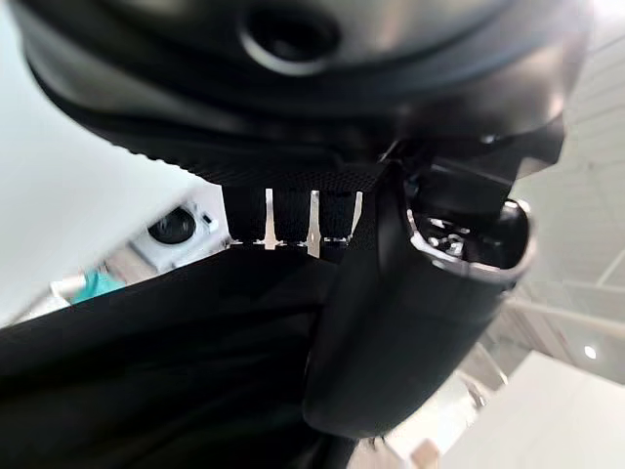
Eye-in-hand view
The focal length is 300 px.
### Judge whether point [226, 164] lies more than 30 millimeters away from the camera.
Yes.

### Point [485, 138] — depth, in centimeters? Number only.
6.5

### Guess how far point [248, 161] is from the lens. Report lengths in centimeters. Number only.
7.3

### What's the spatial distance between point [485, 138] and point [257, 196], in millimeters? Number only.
96

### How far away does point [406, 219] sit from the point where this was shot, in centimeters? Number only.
6.4

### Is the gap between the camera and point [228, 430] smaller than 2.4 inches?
No.

